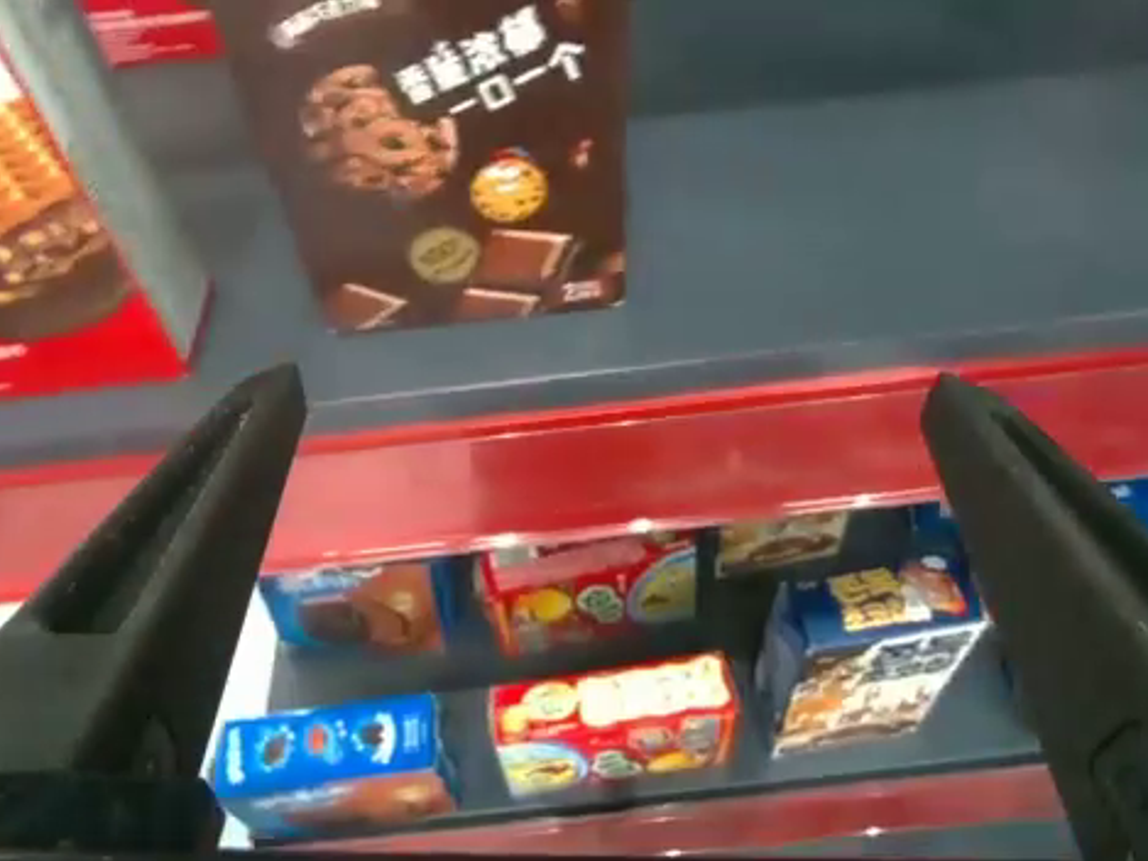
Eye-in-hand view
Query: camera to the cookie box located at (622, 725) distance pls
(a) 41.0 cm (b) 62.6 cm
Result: (a) 41.0 cm
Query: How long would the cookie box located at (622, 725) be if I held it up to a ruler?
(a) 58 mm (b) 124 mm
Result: (b) 124 mm
